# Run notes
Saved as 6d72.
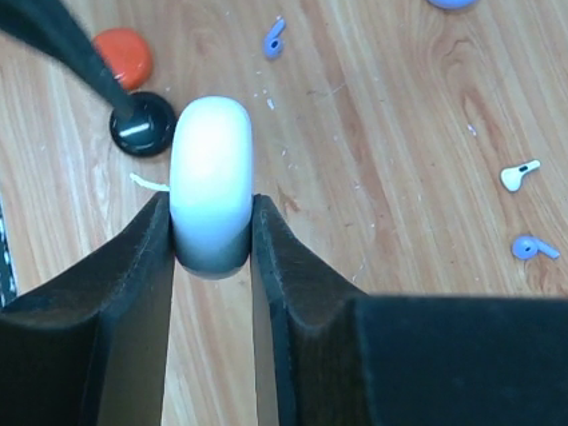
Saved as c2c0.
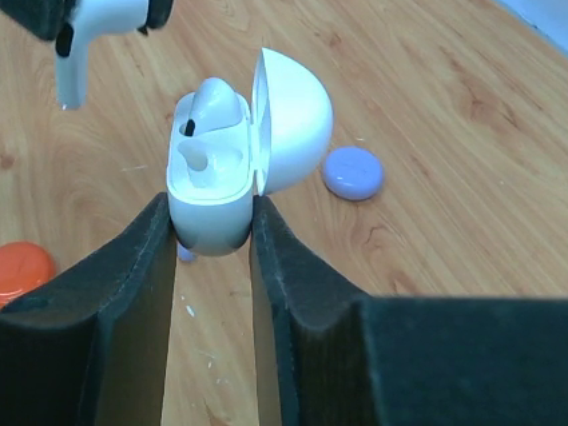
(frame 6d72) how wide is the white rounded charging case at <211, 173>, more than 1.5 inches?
No.
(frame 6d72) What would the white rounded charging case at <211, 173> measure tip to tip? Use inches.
Probably 1.8 inches.
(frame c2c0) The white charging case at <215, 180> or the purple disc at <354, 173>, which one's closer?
The white charging case sits closer.
